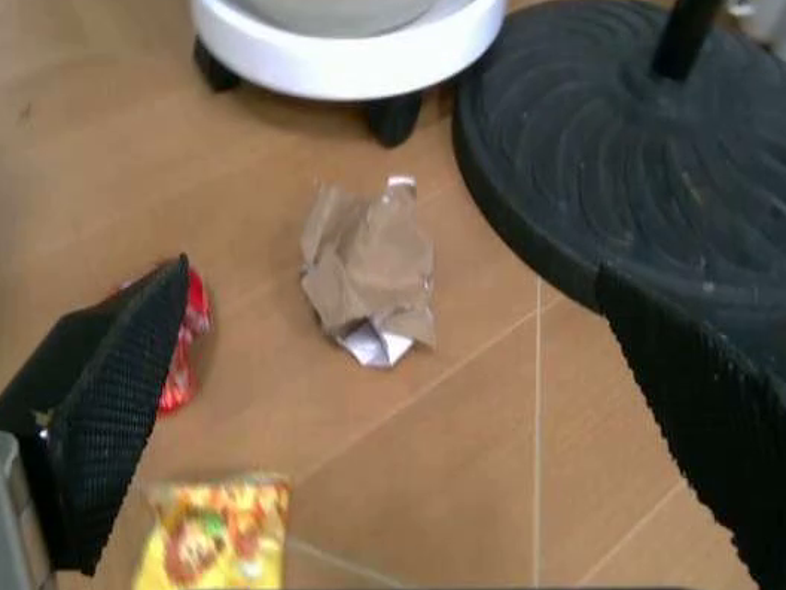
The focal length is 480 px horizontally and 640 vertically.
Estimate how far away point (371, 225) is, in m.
0.395
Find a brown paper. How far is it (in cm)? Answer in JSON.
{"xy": [371, 271], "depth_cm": 39.0}
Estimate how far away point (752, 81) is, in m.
0.507
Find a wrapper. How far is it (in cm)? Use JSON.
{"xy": [212, 540], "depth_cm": 31.7}
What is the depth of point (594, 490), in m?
0.354
